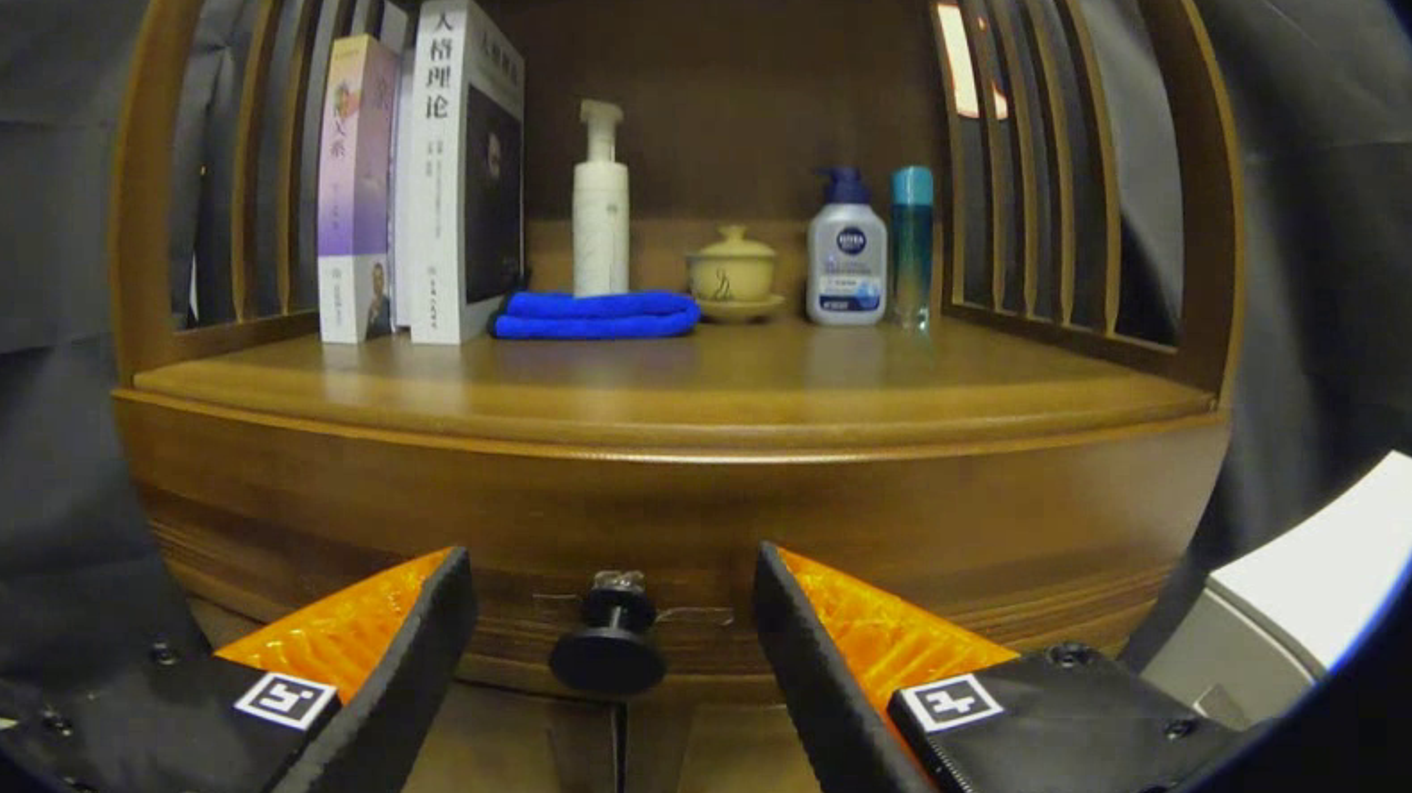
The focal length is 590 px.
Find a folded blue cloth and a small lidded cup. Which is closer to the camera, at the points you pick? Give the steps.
Folded blue cloth: pixel (597, 308), depth ≈ 37.8 cm
Small lidded cup: pixel (733, 274), depth ≈ 43.1 cm
Comparison: 37.8 < 43.1
Closer: folded blue cloth
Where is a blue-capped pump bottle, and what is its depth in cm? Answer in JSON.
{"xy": [846, 254], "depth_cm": 41.8}
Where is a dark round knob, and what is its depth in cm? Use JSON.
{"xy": [610, 643], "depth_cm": 14.9}
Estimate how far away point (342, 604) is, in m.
0.108
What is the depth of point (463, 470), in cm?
19.4
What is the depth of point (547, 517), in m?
0.192
